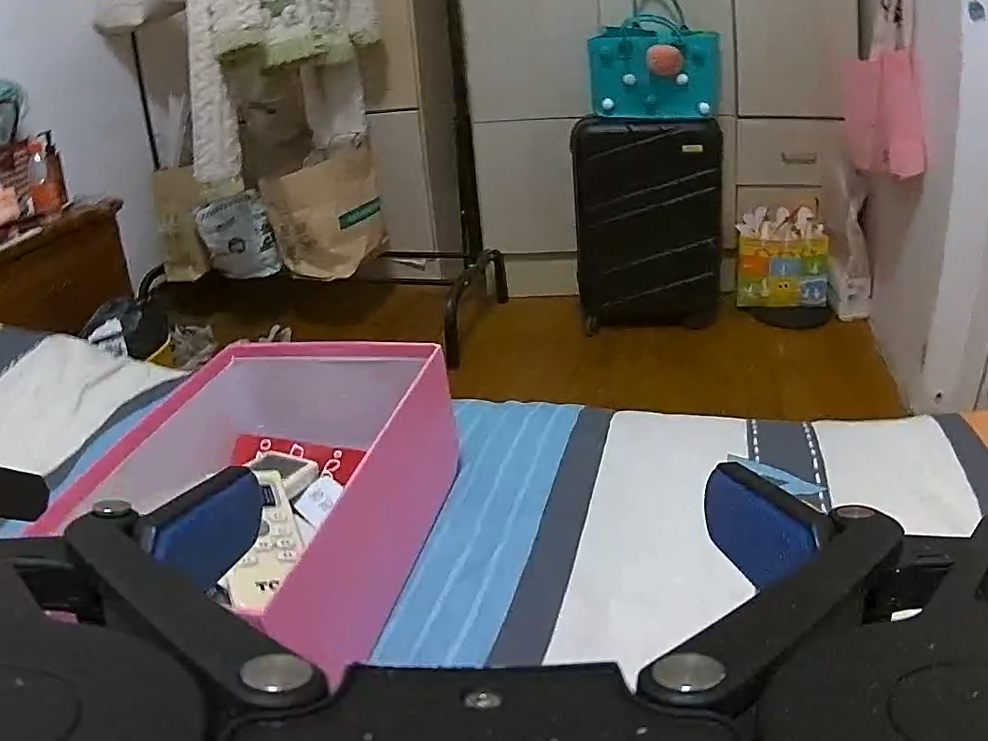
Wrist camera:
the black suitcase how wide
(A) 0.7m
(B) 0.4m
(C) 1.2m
B
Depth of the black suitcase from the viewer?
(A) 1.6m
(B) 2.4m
A
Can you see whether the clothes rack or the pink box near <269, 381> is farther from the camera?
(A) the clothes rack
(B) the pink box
A
